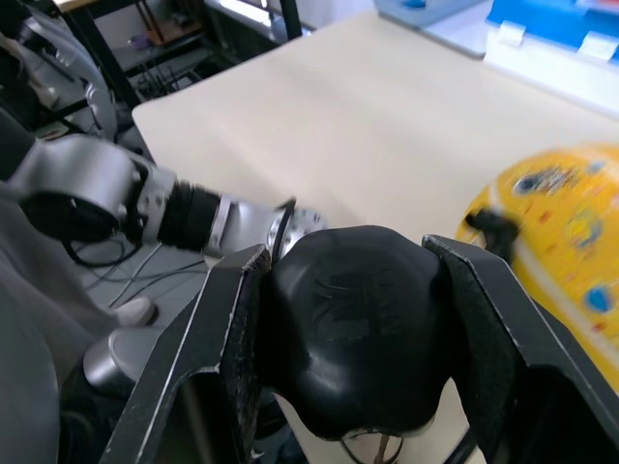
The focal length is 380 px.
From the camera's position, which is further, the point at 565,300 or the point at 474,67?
the point at 474,67

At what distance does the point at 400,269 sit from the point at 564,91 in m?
0.563

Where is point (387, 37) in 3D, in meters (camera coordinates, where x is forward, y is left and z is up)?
(0.706, -0.144, 0.359)

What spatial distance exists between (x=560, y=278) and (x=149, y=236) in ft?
0.957

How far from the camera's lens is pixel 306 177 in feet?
1.659

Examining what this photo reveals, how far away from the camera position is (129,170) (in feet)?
0.983

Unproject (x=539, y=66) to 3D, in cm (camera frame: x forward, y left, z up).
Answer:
(51.0, -31.0, 22.1)

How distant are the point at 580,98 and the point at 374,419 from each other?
57.6cm

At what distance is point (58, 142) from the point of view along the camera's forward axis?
290mm

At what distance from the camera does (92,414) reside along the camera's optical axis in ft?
1.213

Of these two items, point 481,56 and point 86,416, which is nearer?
point 86,416

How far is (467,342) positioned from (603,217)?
0.197m

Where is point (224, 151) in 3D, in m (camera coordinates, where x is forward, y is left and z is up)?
(0.577, 0.129, 0.118)

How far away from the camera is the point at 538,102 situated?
1.678 ft

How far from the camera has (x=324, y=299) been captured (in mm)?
76

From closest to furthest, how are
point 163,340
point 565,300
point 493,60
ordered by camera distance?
point 163,340 → point 565,300 → point 493,60

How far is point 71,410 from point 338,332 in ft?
1.330

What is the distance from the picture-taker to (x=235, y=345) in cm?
6.5

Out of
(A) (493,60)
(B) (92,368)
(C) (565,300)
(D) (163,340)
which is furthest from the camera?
(A) (493,60)

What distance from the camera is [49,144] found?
291 mm

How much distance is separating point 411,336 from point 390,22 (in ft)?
2.641

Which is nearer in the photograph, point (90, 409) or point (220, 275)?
point (220, 275)

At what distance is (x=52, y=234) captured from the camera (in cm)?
29.2
